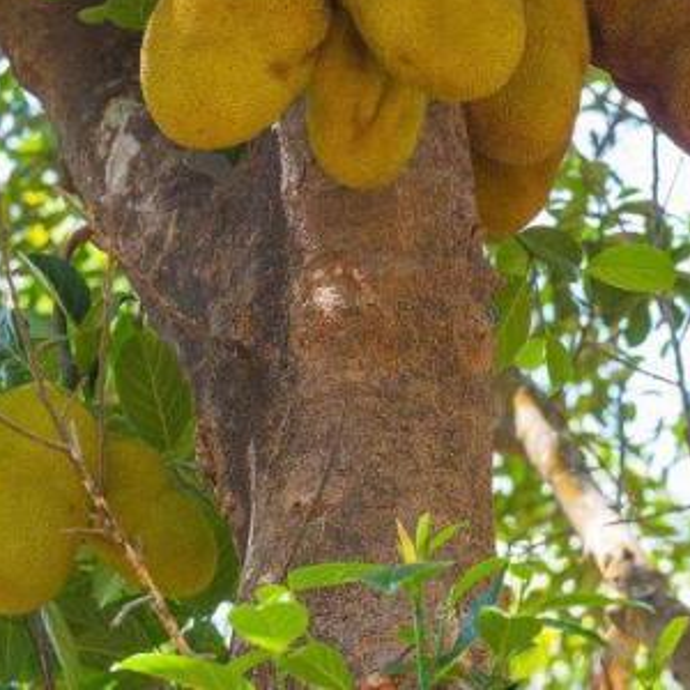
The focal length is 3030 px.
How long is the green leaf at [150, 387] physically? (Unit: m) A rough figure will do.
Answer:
0.2
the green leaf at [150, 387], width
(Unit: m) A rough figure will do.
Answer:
0.1
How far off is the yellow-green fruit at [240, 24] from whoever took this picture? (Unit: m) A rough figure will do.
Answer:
3.5
